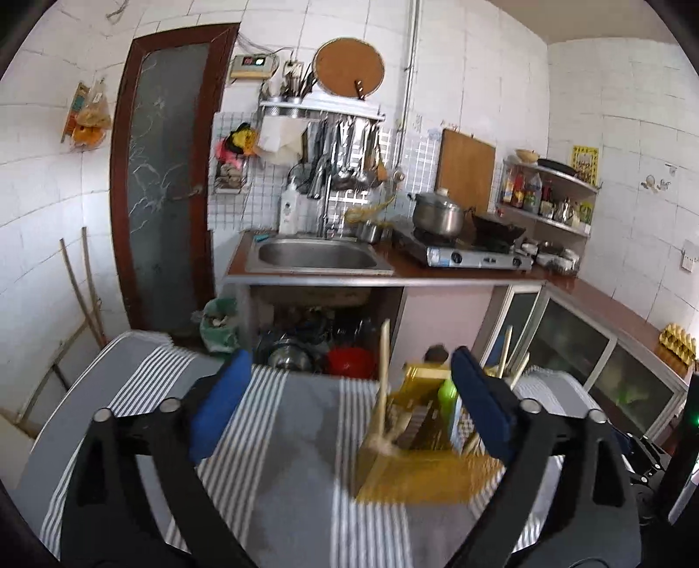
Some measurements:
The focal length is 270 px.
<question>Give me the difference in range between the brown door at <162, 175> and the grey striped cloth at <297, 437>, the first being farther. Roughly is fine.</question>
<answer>Around 742 millimeters.</answer>
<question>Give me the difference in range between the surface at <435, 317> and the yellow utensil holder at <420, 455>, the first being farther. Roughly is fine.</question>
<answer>Around 944 millimeters.</answer>
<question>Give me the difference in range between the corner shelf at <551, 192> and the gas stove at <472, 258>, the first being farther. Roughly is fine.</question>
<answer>Around 327 millimeters.</answer>
